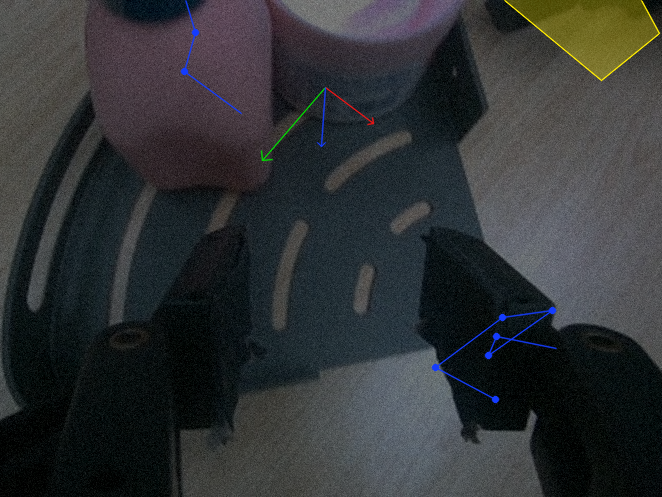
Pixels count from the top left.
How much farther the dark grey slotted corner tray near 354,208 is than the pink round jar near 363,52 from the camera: 5.4 centimetres.
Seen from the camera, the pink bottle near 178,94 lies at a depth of 14.2 centimetres.
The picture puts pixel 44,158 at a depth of 22.4 centimetres.
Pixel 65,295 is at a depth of 21.1 centimetres.
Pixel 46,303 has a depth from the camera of 20.3 centimetres.
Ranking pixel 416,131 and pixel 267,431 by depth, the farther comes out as pixel 416,131.
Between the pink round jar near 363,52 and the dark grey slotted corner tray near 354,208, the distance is 7.9 centimetres.
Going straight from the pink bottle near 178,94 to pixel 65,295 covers 12.9 centimetres.
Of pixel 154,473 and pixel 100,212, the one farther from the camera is pixel 100,212.
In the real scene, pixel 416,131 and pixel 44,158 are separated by 19.9 centimetres, point to point.
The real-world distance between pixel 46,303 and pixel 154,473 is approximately 19.4 centimetres.
